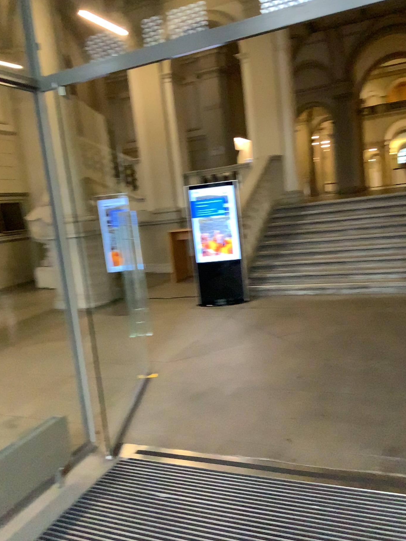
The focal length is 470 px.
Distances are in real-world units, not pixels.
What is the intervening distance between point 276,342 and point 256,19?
3.27 meters

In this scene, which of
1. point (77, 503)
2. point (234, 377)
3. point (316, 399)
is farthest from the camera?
point (234, 377)

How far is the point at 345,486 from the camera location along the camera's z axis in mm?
2410

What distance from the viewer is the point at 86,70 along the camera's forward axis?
106 inches

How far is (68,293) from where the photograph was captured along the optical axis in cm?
295

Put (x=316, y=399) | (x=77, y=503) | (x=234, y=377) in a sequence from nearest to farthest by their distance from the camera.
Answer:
(x=77, y=503) < (x=316, y=399) < (x=234, y=377)

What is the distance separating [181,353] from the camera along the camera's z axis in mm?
4894

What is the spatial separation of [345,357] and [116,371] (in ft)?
6.98

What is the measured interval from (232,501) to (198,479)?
0.28 meters

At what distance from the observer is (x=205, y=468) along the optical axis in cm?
270

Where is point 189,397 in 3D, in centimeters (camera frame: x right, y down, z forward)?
(-10, 101, 373)

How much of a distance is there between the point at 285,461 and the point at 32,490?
55.0 inches

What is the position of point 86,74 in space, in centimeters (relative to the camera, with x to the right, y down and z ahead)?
(-67, -112, 270)

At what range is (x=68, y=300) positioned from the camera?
9.68ft

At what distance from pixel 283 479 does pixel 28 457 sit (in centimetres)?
135

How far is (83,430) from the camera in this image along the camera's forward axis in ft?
10.4

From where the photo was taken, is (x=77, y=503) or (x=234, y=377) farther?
(x=234, y=377)

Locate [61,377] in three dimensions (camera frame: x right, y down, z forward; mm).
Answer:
(-1345, 1022, 4477)

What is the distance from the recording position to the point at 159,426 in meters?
3.29

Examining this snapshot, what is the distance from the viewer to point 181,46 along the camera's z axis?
2.45 meters

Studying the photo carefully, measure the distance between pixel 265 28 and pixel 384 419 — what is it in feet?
7.95
